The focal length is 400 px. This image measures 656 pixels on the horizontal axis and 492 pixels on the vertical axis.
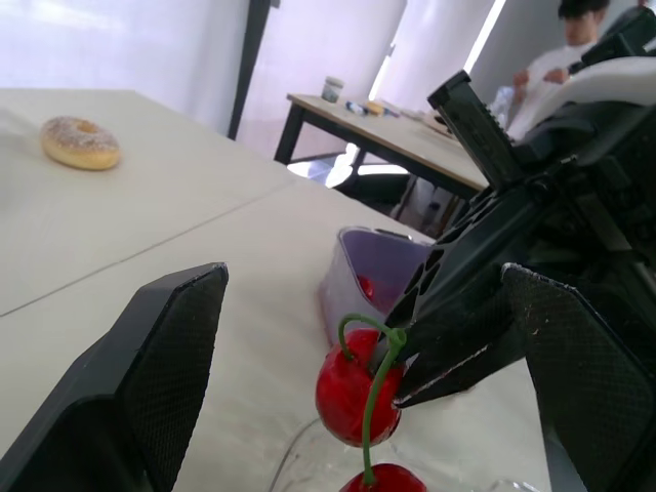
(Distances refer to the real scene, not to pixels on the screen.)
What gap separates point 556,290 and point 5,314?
1.054 ft

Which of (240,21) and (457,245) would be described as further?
(240,21)

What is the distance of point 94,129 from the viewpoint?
477 millimetres

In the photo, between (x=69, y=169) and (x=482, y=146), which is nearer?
(x=482, y=146)

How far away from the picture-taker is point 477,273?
106 millimetres

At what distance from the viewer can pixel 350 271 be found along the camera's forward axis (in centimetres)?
32.0

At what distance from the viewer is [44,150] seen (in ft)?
1.481

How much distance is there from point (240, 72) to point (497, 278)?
127.9 centimetres

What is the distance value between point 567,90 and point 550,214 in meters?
0.039

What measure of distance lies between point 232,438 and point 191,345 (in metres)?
0.195

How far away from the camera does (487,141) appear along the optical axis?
122 mm

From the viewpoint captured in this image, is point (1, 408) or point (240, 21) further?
point (240, 21)

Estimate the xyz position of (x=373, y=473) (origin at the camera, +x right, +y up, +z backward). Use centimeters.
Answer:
(1.0, -5.4, -9.5)

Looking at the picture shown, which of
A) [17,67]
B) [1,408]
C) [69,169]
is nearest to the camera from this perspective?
[1,408]

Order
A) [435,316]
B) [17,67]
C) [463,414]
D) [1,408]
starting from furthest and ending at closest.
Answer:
[17,67]
[463,414]
[1,408]
[435,316]

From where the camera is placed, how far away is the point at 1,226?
333 millimetres

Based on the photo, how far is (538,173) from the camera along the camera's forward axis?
11.5 centimetres

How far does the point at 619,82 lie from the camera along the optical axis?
104mm

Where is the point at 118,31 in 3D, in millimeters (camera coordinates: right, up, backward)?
(-418, 422, -786)

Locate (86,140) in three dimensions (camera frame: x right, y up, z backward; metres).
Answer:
(-0.274, 0.118, -0.449)

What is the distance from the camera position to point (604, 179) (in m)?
0.100

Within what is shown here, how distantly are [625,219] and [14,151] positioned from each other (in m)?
0.552

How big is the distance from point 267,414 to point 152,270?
0.559 ft
